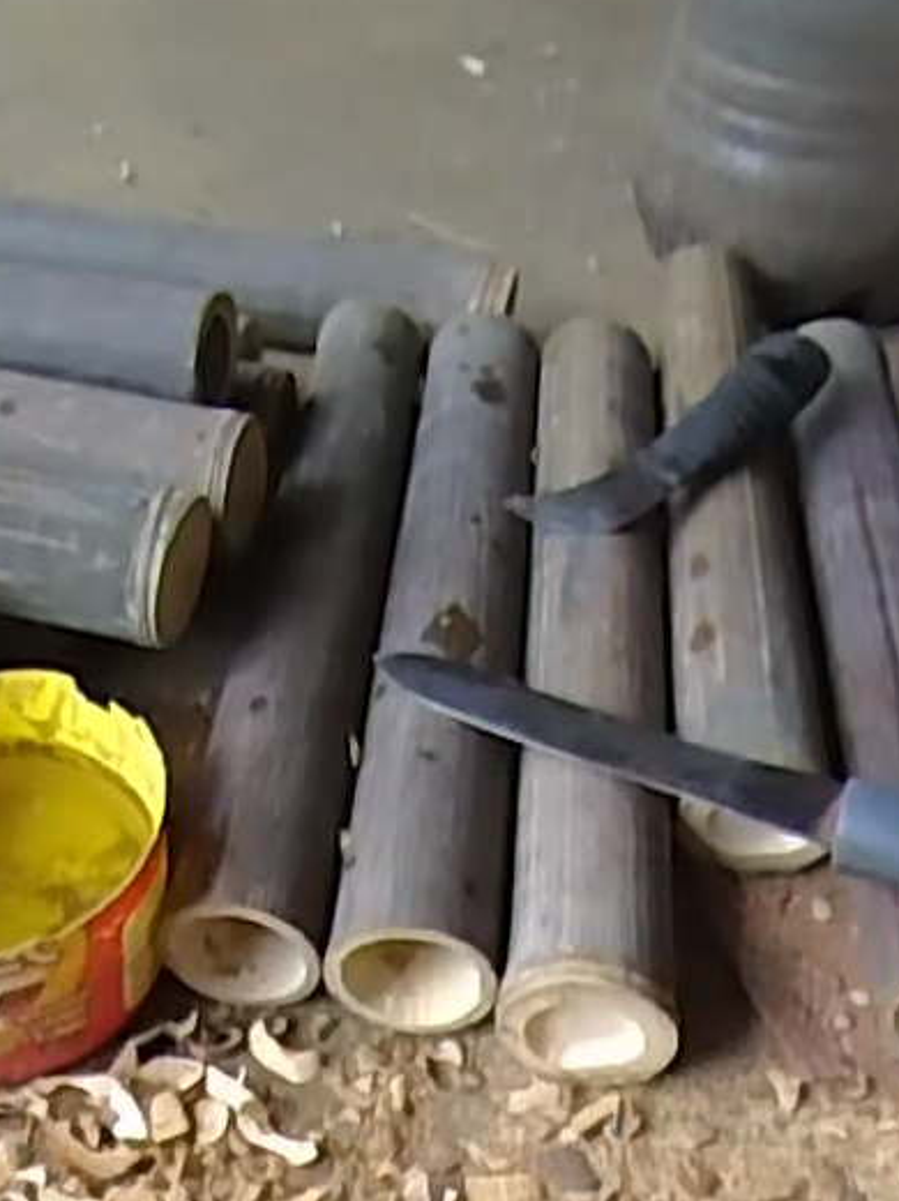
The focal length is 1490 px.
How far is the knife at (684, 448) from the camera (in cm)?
83.2
